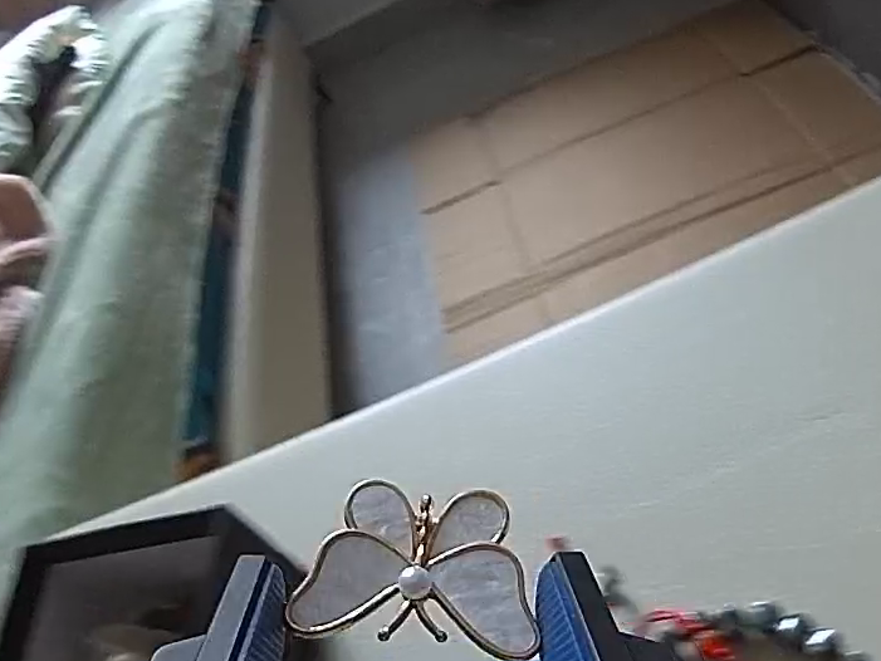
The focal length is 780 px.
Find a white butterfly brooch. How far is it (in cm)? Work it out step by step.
Position in the image: (396, 551)
Endpoints: (316, 554), (525, 578)
Apparent span = √((525 - 316)² + (578 - 554)²) = 210 px
Actual span ≈ 3.3 cm
Depth = focal length × actual span / apparent span = 780 × 3.3 / 210 = 12.3 cm
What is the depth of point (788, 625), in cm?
17.7
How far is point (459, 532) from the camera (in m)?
0.129
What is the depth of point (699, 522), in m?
0.215
